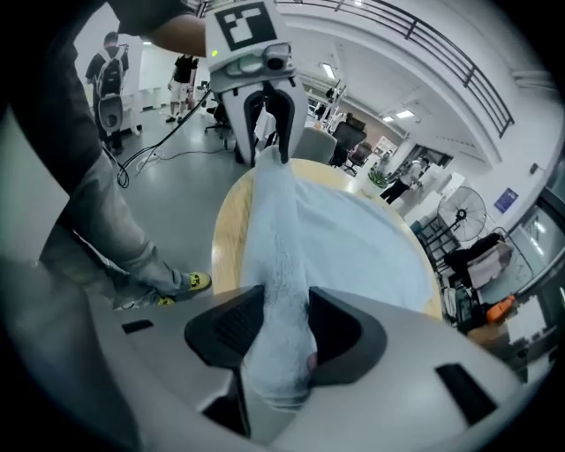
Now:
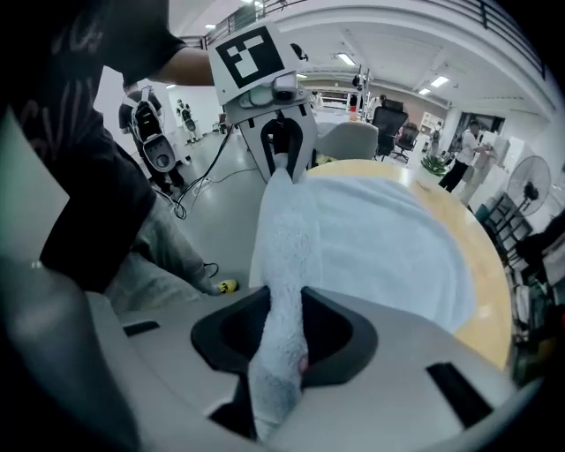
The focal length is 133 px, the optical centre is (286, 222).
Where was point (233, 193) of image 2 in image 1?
[181, 174]
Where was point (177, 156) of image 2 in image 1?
[128, 122]
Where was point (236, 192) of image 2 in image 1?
[185, 173]
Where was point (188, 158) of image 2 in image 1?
[139, 127]
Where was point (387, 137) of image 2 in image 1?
[342, 150]
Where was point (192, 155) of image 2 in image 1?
[144, 125]
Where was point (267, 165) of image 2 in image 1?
moved
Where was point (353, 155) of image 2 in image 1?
[310, 159]
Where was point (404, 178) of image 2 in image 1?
[352, 185]
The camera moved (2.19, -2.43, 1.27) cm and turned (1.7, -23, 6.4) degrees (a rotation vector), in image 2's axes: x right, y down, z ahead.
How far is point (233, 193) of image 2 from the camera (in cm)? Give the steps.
Match in image 1: (181, 174)
Lens distortion: too large to triangulate
Depth ≈ 159.3 cm
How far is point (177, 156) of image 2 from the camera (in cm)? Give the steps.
Match in image 1: (128, 122)
Lens distortion: too large to triangulate
Depth ≈ 230.4 cm
